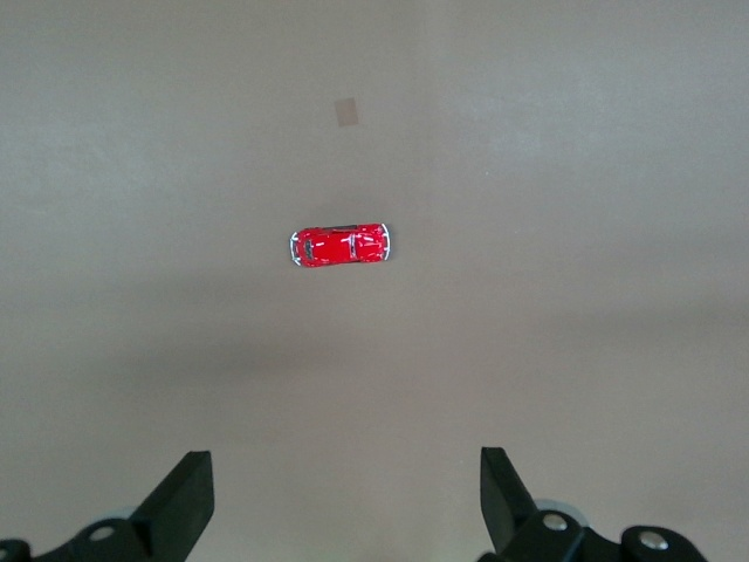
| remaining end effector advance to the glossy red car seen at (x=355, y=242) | 0.368 m |
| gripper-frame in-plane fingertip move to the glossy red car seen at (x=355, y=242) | left 0.017 m; up 0.080 m |
